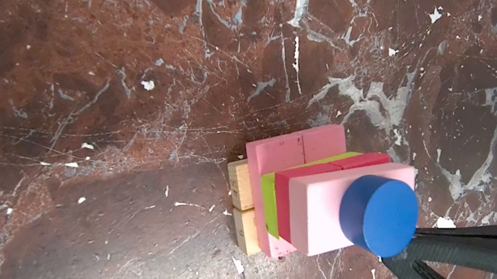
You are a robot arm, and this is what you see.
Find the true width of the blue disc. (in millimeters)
33 mm
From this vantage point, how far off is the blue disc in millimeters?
138 mm
